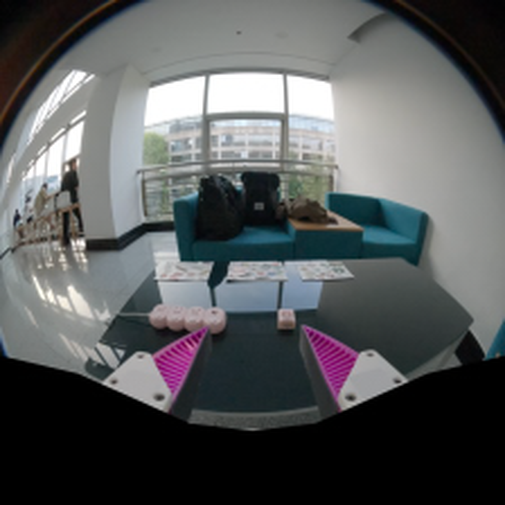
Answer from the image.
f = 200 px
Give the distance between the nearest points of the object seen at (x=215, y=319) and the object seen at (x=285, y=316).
12 cm
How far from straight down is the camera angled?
67 deg
